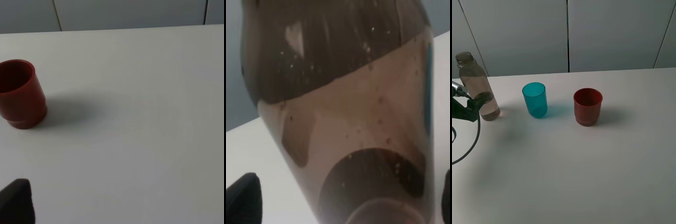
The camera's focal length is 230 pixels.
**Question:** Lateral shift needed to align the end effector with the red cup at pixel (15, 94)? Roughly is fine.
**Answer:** Left 0.17 metres.

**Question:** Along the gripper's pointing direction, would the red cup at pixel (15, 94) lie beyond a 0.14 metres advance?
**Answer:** Yep.

